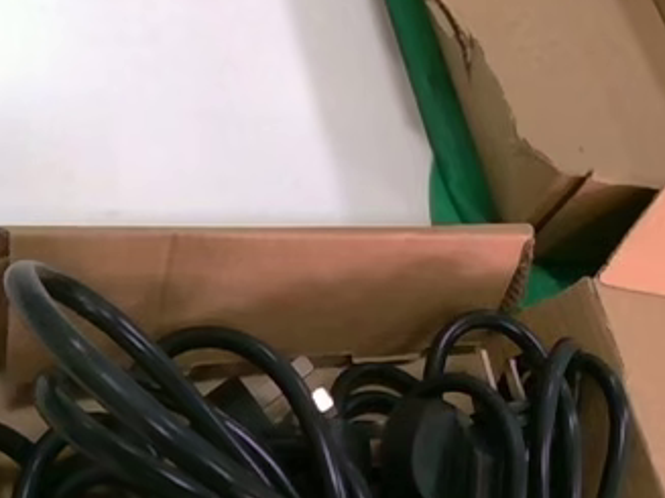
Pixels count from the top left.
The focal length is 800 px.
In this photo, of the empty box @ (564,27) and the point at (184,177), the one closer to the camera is the point at (184,177).
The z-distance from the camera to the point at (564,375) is 24.5 cm.
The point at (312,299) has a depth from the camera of 25.2 cm.
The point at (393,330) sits 27.7 cm from the camera.
